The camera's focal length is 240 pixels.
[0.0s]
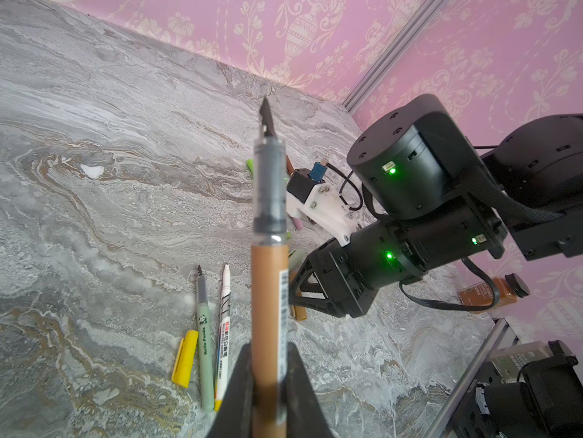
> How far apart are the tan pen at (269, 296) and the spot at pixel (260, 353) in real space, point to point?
Estimated: 1.6 cm.
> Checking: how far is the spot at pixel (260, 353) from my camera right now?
Depth: 7.2 cm.
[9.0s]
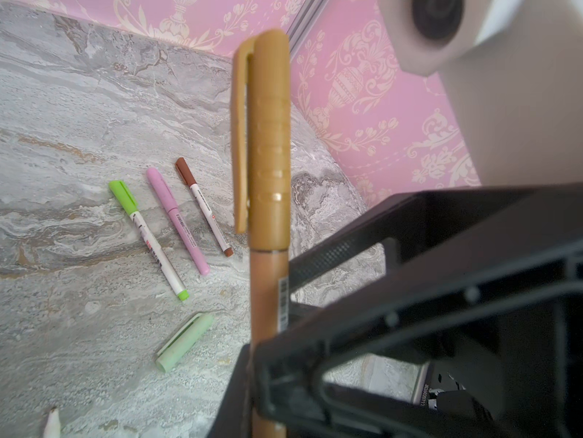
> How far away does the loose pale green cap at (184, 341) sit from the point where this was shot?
Estimated at 21.6 cm.
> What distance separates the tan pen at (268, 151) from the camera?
About 6.7 cm from the camera.
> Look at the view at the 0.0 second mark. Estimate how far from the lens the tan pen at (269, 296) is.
Around 7.0 cm.
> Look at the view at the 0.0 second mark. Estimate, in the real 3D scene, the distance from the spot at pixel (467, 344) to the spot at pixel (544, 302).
26.2 cm
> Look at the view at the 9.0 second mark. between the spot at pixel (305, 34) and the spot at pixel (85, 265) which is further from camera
My answer is the spot at pixel (305, 34).
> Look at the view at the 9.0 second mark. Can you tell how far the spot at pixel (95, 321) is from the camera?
19.0 cm from the camera.
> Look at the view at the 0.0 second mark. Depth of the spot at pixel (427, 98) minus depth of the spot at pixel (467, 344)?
Roughly -32.1 cm.
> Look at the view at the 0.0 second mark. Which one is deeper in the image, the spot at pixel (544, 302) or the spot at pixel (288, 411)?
Probably the spot at pixel (544, 302).
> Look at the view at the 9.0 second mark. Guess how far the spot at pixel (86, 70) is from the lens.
Depth: 30.6 cm.
